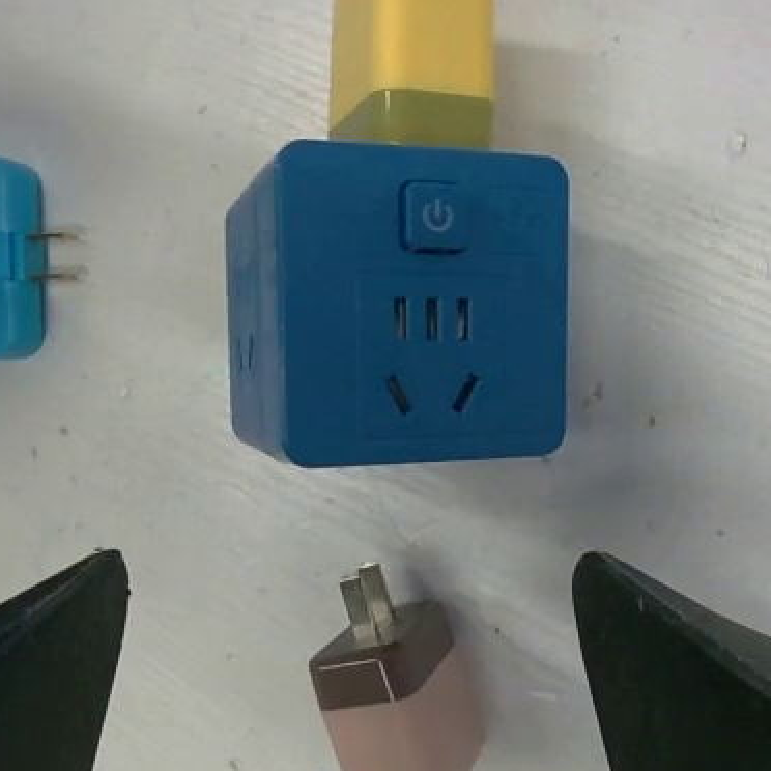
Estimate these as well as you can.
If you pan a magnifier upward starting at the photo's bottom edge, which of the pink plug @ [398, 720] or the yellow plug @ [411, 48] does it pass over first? The pink plug.
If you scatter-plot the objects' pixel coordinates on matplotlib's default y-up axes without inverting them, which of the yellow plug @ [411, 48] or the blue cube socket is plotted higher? The blue cube socket.
